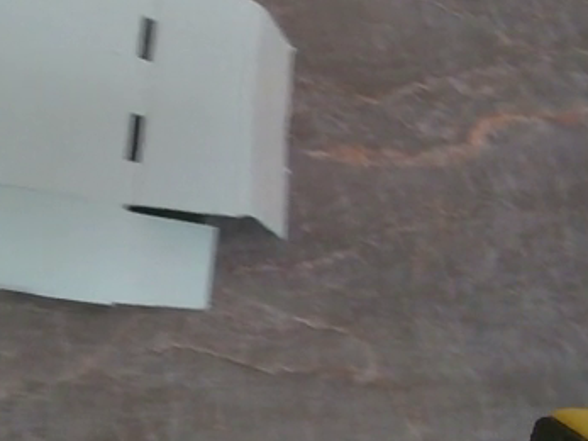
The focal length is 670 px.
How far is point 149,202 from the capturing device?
25.2 cm

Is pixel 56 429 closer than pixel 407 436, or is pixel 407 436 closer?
pixel 56 429

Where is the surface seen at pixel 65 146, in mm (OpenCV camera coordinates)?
(-87, -28, 244)

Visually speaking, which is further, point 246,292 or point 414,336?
point 414,336

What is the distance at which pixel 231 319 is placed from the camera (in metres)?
0.282

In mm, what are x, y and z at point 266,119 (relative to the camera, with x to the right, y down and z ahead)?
(-12, -44, 289)

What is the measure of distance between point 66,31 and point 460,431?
0.790 feet

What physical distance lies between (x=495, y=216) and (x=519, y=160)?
1.48 inches

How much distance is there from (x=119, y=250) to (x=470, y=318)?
171 mm

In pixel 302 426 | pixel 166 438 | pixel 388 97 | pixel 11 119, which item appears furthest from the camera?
pixel 388 97

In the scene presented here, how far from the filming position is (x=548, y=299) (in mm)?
349

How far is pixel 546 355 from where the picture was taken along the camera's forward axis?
0.339 m

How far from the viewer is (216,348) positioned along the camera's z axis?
276 millimetres

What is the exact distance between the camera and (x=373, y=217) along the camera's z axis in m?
0.323

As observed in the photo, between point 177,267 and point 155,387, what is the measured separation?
48 millimetres

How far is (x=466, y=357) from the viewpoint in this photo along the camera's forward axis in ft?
1.057

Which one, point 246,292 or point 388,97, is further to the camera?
point 388,97

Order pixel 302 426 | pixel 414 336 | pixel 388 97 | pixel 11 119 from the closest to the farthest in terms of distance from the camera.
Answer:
pixel 11 119 < pixel 302 426 < pixel 414 336 < pixel 388 97

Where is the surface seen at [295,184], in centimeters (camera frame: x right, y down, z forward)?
(0.0, -1.7, 31.2)

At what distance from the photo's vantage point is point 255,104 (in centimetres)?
27.8

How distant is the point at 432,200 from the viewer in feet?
1.112

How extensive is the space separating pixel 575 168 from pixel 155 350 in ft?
0.816

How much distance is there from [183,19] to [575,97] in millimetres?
236
